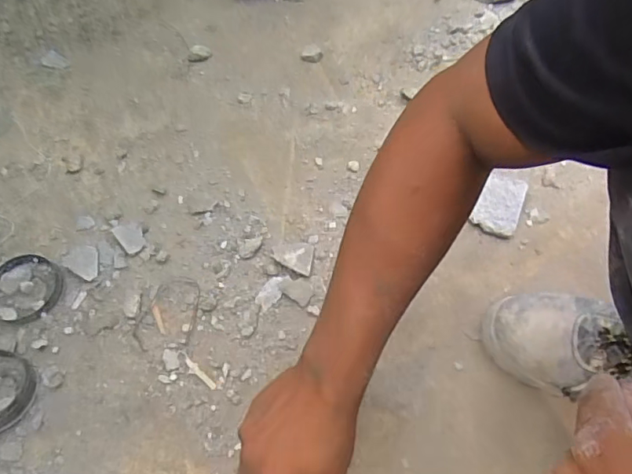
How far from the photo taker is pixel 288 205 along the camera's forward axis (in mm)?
667

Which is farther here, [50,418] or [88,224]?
[88,224]

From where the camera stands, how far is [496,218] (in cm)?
62.4

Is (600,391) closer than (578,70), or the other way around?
(600,391)

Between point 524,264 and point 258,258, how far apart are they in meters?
0.330

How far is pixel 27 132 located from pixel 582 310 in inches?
31.10

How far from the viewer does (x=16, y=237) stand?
2.174ft

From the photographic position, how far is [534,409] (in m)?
0.527

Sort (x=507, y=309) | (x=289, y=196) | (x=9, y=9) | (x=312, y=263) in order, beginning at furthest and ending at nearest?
(x=9, y=9) > (x=289, y=196) > (x=312, y=263) > (x=507, y=309)

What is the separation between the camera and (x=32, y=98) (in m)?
0.798

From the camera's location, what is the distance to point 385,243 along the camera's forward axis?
0.326 metres

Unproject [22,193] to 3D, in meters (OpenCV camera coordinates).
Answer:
(-0.404, -0.059, 0.703)

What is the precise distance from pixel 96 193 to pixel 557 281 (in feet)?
1.998

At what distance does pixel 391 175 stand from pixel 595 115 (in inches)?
5.33

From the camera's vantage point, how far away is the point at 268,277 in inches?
24.06

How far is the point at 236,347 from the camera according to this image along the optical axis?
1.876ft

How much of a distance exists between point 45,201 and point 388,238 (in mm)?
558

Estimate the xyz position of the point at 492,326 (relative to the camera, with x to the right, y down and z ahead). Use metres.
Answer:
(0.195, 0.099, 0.545)

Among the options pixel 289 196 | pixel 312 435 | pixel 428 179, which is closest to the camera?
pixel 428 179

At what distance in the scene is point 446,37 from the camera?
0.812 metres

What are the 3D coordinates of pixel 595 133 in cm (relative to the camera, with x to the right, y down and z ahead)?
(12.3, -4.5, 21.7)

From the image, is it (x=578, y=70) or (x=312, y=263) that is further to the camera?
(x=312, y=263)

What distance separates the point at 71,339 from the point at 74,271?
0.288 ft
